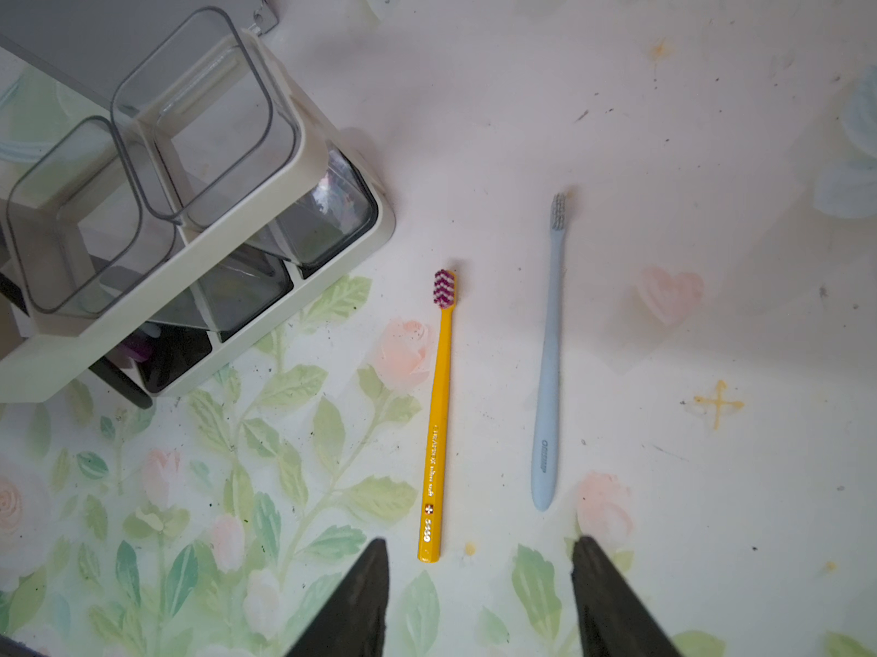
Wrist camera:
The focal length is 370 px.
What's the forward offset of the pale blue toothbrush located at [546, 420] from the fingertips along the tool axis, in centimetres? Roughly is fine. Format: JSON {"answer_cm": 13}
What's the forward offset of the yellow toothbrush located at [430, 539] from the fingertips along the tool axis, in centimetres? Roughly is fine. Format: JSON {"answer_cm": 10}
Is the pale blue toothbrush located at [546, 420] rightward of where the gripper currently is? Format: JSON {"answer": true}
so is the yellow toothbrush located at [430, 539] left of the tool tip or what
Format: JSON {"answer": true}
